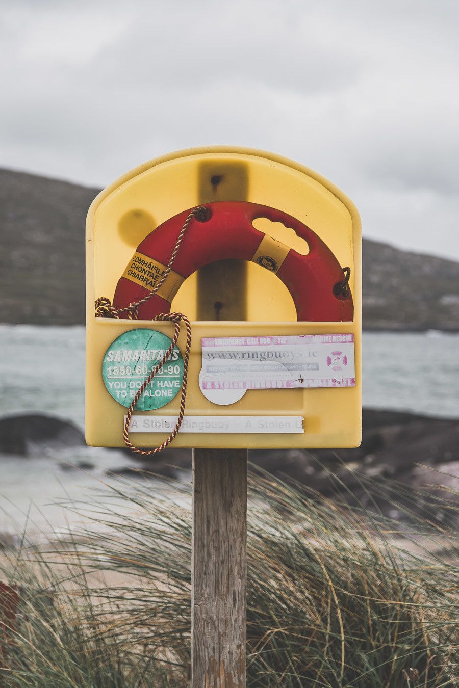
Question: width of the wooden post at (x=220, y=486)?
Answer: 0.15 m

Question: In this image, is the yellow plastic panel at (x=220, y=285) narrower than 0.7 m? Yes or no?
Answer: no

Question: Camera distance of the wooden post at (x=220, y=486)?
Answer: 2.99 m

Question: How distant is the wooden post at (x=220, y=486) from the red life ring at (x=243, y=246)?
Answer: 0.73 m

